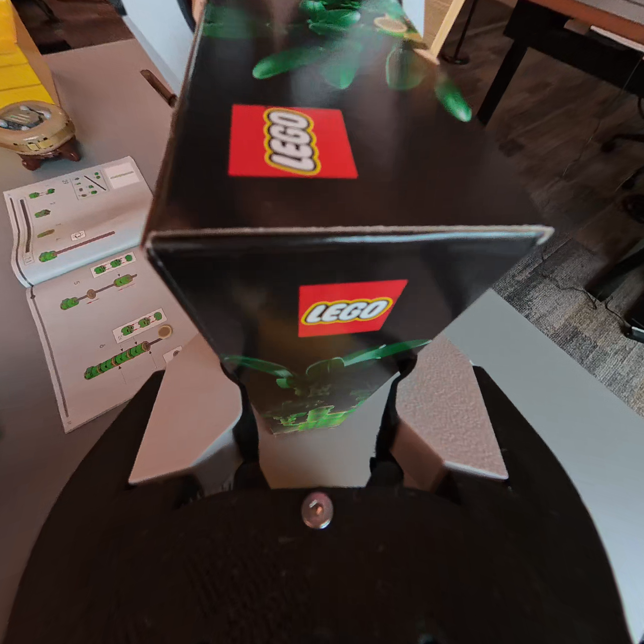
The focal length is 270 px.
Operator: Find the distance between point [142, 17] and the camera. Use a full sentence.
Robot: Point [142, 17] has a depth from the camera of 3.7 in.
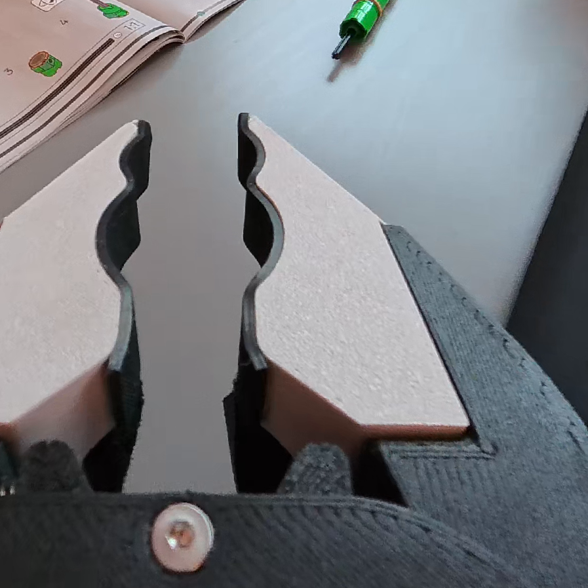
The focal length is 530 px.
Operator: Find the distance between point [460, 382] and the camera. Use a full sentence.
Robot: Point [460, 382] has a depth from the camera of 3.1 in.
